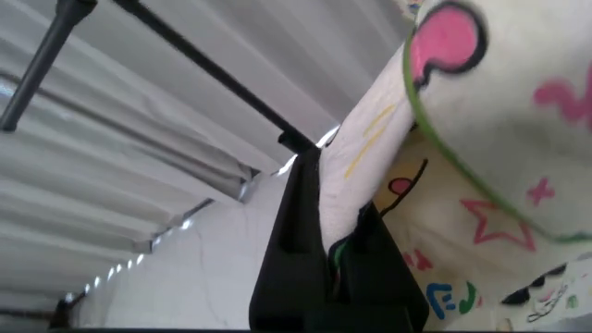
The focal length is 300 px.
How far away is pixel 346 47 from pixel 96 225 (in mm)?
1995

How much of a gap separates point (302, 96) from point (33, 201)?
1683mm

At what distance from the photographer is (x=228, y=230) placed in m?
1.84

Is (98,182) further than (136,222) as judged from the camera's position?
No

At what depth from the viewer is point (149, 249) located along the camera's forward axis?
93.90 inches

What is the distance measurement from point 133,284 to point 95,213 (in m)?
0.77

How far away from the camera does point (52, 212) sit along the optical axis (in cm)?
183.8

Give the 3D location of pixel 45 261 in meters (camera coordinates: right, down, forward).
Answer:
(-1.907, 0.710, 2.266)

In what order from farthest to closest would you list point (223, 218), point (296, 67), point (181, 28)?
1. point (223, 218)
2. point (296, 67)
3. point (181, 28)

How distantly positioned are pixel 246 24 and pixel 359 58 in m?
0.48

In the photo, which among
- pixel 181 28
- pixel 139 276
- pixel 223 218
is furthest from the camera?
pixel 139 276

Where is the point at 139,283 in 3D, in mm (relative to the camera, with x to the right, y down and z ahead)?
(-1212, 896, 2316)

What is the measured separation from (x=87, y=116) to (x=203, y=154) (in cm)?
54.8

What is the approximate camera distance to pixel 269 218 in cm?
164.3

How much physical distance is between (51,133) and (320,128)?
1268 millimetres

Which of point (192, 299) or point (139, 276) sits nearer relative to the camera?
point (192, 299)

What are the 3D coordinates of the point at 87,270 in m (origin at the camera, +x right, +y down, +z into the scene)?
(-1.743, 0.858, 2.490)

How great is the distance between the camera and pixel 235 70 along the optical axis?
122.7 centimetres

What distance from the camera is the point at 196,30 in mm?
1071

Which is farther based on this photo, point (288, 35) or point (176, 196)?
point (176, 196)

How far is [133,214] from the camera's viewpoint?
2022 millimetres

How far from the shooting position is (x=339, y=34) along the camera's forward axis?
3.800ft

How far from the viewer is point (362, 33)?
1163mm
